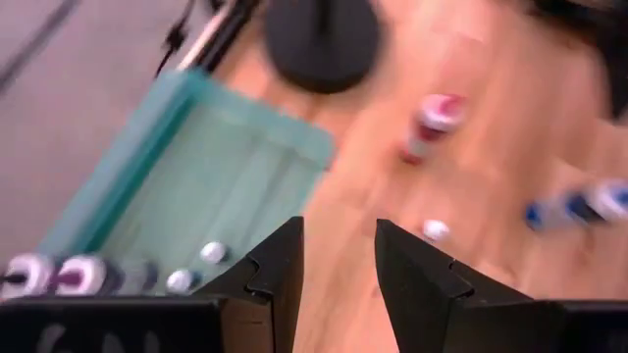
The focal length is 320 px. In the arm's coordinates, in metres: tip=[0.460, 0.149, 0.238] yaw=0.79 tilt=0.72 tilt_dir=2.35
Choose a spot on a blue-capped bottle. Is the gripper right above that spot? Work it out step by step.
Blue-capped bottle: at (594, 205)
Going straight down, the gripper lands at: (326, 278)
Error right in the image ≈ 0.219 m
Error up in the image ≈ 0.049 m
Image right, in the arm's axes = (cos(yaw), sin(yaw)) = (cos(0.79), sin(0.79)) = (0.704, 0.710)
Image up, in the arm's axes = (-sin(yaw), cos(yaw)) = (-0.710, 0.704)
Move = error right * image right + error up * image up = 0.219 * (0.704, 0.710) + 0.049 * (-0.710, 0.704) = (0.119, 0.190) m
New position = tip + move = (0.460, 0.149) + (0.119, 0.190) = (0.579, 0.339) m
Distance to move = sqrt(0.119^2 + 0.190^2) = 0.224 m
Lined up (within 0.02 m)? 0.224 >= 0.02, so no
